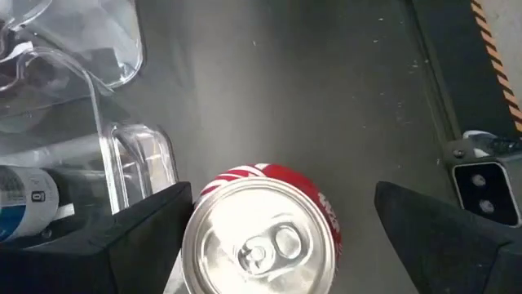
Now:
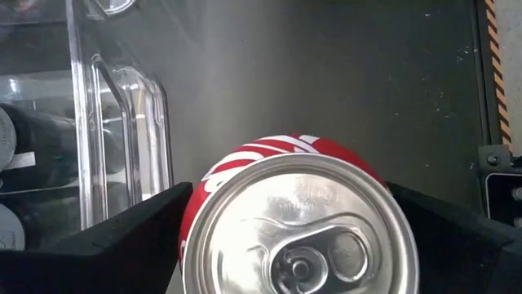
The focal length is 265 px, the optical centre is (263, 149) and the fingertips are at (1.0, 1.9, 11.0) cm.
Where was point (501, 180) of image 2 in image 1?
[464, 170]
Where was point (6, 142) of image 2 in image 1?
[52, 198]
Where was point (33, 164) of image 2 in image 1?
[73, 213]
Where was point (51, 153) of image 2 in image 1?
[85, 202]
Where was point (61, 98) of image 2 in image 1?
[89, 156]
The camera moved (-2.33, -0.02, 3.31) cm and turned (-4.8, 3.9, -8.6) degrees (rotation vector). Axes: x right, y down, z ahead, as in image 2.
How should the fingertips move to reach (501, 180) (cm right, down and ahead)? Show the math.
Match in image 1: (464, 170)
Lens distortion: small
Without the rotation = (464, 170) rotated by (4.8, -3.9, 8.6) degrees = (432, 174)
Shift in x = 432 - 501 = -69 px
Pixels from centre = 432 - 263 = 169 px
Depth = (focal length * move right - pixels from centre * move ahead) / shift = (265 * (-2.33) - 169 * 3.31) / (-69) = (-617.45 - 559.39) / (-69) = -1176.84 / (-69) = 17.1 cm
Right of the camera ≈ 15.6 cm
Down from the camera ≈ 2.0 cm
From the fingertips = (right, down, depth) - fingertips = (15.6, 2.0, 17.1) - (1.0, 1.9, 11.0) = (14.6, 0.1, 6.1) cm
Between the fingers? no
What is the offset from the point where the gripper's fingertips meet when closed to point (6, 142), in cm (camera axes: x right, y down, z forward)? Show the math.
Match in image 1: (52, 198)
Lens distortion: small, but the shift is too small to rely on once the turn is undone
Depth by eye ≈ 16.3 cm
Right of the camera ≈ -16.0 cm
Down from the camera ≈ -0.5 cm
From the fingertips = (right, down, depth) - fingertips = (-16.0, -0.5, 16.3) - (1.0, 1.9, 11.0) = (-17.0, -2.4, 5.3) cm
Between the fingers? no
